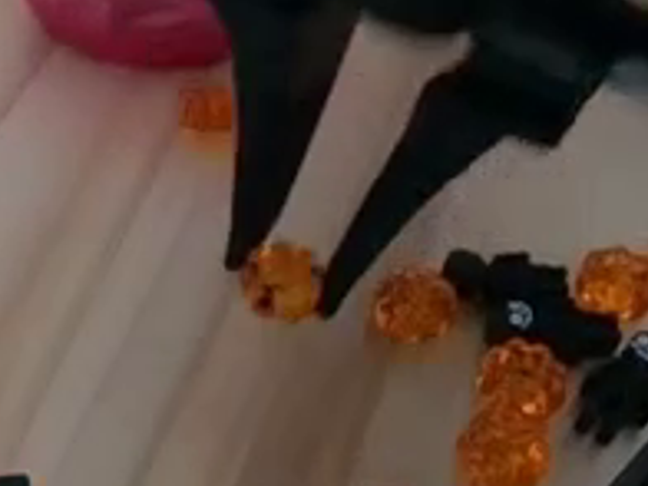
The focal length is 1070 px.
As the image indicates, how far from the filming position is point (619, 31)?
0.761ft

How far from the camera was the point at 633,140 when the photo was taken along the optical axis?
36.9 cm

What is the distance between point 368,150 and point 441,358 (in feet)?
0.271

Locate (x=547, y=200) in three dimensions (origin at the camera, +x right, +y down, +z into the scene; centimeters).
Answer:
(6.7, -1.2, 34.7)

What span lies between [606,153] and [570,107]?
0.135 m

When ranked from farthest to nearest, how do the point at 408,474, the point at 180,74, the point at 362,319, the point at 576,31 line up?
the point at 180,74, the point at 362,319, the point at 408,474, the point at 576,31

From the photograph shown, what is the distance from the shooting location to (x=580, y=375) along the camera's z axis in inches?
11.99

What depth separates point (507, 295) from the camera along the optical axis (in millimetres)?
311

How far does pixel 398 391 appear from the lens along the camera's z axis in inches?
11.61

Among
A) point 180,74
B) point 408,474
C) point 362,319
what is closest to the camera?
point 408,474

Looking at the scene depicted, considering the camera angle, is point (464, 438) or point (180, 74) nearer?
point (464, 438)

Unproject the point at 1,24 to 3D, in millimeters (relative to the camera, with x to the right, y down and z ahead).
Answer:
(-116, -78, 382)

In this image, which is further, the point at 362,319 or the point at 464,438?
the point at 362,319

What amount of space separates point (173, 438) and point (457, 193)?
0.124 metres

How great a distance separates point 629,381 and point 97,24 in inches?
7.85

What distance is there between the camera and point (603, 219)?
344 millimetres

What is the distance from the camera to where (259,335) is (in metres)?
0.303

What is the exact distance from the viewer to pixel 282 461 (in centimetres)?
27.7

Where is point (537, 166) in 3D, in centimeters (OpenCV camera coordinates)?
(6.6, -2.3, 35.7)

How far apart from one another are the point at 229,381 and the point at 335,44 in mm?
92

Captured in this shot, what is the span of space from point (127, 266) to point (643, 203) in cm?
16.0

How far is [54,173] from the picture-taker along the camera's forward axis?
33.7cm

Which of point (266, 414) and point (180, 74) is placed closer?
point (266, 414)
